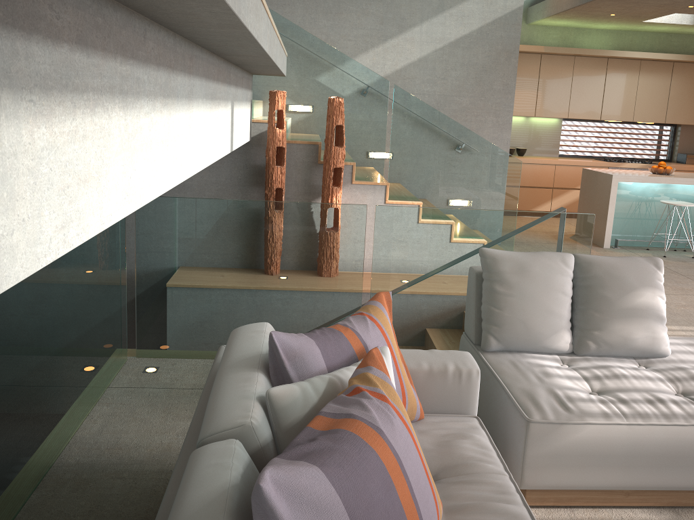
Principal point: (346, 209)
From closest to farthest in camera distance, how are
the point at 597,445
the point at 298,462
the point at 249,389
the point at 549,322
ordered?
the point at 298,462
the point at 249,389
the point at 597,445
the point at 549,322

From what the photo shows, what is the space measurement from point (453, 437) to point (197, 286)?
6.28ft

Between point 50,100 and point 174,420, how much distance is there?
2.14 m

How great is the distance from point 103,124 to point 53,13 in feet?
1.16

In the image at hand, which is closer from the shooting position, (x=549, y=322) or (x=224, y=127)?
(x=549, y=322)

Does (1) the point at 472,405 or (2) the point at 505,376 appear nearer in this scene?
(1) the point at 472,405

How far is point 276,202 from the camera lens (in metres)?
3.46

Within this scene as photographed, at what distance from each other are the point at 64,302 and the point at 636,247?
6842 mm

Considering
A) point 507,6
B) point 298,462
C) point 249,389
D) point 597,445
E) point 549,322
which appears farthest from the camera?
point 507,6

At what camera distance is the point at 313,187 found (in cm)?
551

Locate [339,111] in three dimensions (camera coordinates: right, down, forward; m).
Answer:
(-0.07, -0.86, 5.23)

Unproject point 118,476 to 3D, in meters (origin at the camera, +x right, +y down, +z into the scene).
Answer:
(-0.94, 1.09, 2.45)

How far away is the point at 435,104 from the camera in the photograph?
6861mm

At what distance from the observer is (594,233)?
7524mm

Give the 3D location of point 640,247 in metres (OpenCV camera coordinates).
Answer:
(3.65, 0.47, 7.44)

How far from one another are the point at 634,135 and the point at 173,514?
1032 cm

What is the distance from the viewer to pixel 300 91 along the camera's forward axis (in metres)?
5.44

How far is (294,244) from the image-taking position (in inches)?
138

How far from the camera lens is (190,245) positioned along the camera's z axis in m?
3.48

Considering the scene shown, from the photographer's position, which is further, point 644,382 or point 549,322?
point 549,322

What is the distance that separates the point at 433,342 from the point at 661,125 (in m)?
8.12

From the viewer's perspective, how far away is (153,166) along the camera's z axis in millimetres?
1969

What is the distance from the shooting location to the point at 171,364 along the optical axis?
11.5 feet
